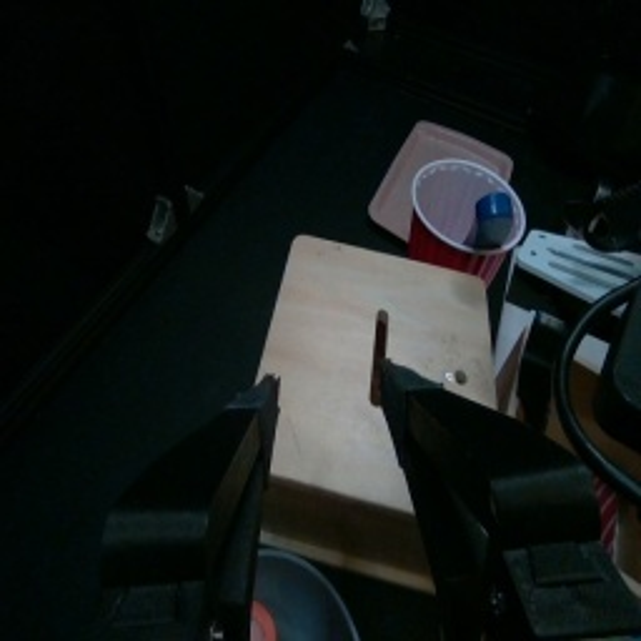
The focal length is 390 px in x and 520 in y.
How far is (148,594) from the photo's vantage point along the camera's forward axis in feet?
0.225

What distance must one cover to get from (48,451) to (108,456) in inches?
1.77

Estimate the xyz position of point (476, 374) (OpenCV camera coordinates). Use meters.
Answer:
(0.092, 0.023, 0.232)

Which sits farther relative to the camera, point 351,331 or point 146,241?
point 146,241

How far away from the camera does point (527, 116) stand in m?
0.560

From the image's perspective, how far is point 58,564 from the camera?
10.11 inches

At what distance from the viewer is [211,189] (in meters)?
0.423

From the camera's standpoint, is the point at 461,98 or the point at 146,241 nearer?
the point at 146,241

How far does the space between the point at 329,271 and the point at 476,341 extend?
0.100m

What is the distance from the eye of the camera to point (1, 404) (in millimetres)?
288

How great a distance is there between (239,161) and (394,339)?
291mm

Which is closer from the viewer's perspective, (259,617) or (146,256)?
(259,617)

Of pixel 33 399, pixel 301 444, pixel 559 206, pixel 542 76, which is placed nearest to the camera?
pixel 301 444

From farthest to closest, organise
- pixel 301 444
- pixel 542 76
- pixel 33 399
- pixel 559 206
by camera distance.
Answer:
pixel 542 76
pixel 559 206
pixel 33 399
pixel 301 444

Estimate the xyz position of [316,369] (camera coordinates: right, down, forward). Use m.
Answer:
(-0.003, 0.020, 0.228)

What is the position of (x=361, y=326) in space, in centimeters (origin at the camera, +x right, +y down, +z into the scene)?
(2.5, 0.2, 24.5)

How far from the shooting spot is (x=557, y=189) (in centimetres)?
49.1

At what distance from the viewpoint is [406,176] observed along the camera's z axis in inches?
19.03

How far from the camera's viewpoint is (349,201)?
1.486 feet

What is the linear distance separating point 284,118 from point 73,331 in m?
0.318

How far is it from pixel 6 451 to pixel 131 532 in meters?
0.301

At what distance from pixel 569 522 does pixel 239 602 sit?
76 mm

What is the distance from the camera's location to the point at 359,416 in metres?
0.215
